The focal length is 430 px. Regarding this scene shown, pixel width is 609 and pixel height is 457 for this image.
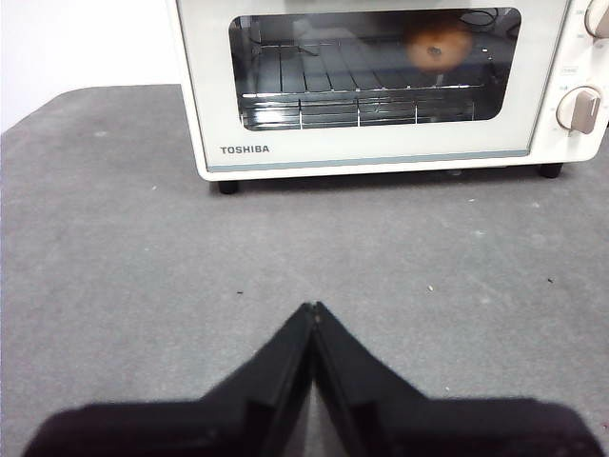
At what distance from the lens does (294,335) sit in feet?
0.345

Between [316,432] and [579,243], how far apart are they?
0.254m

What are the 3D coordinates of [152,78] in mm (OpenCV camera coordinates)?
(-264, -250, 721)

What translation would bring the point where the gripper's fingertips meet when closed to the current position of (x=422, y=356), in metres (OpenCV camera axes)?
(0.064, 0.045, 0.130)

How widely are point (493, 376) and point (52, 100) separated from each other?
0.706 metres

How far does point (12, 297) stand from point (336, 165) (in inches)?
10.27

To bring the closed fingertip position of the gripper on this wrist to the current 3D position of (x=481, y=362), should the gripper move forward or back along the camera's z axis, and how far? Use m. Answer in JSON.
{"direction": "forward", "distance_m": 0.126}

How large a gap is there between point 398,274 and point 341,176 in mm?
153

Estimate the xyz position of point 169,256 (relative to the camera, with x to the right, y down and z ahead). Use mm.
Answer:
(-110, 21, 334)

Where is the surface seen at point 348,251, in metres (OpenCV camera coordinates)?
(0.029, 0.018, 0.334)

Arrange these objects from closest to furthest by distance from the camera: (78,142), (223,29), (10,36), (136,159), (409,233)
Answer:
(223,29) < (409,233) < (136,159) < (78,142) < (10,36)

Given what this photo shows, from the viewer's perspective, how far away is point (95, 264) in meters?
0.329

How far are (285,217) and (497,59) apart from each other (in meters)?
0.211

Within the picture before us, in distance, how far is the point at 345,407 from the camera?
0.075 meters

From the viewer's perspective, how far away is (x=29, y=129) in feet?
1.856

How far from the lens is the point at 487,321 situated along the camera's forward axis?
0.901 feet

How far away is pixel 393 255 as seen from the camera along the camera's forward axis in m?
0.330

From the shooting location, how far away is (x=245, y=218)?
1.232 feet

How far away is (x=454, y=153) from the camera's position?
1.265ft

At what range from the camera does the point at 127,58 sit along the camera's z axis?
699 millimetres

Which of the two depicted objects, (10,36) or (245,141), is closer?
(245,141)

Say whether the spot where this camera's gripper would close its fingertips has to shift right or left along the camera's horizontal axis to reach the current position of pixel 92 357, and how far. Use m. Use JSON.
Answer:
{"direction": "left", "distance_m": 0.130}

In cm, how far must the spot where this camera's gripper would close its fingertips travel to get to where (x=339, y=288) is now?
17.8

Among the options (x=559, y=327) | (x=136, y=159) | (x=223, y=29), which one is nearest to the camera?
(x=559, y=327)

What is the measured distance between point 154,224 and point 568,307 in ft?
1.048

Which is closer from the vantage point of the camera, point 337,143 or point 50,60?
point 337,143
